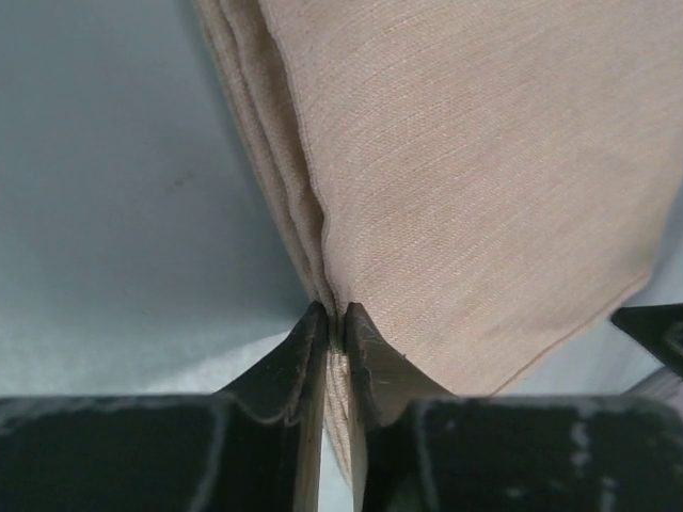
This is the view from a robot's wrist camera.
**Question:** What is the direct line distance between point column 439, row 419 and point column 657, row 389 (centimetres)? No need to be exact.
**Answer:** 65

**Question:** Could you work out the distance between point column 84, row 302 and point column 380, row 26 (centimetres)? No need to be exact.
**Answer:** 10

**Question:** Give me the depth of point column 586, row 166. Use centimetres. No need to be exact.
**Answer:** 21

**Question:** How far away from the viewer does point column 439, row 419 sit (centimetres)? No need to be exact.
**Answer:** 3

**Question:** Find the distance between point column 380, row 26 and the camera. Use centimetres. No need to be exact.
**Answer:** 12

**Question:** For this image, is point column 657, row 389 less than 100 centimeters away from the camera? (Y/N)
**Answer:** Y

